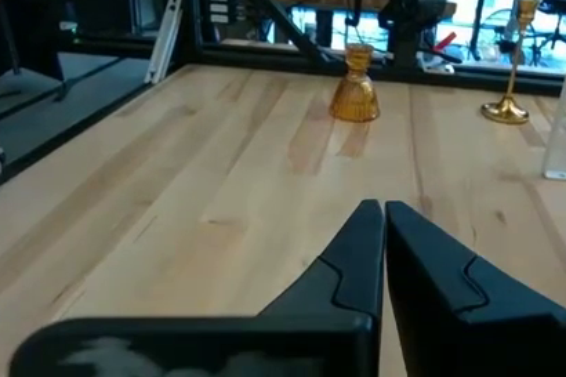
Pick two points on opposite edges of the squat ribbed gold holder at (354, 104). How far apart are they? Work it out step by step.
Actual size ≈ 9.9 cm
Edges: (354, 44), (354, 122)
Size in pixels = 122 − 44 = 78 px
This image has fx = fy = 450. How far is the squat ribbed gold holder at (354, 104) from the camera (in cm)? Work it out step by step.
Depth = focal length × actual size / size in pixels = 450 × 9.9 / 78 = 57.1 cm
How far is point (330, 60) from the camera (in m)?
0.75
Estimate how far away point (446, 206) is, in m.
0.42
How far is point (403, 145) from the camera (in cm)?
52.9
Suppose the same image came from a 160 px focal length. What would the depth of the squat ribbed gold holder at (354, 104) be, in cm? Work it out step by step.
Depth = focal length × actual size / size in pixels = 160 × 9.9 / 78 = 20.3 cm
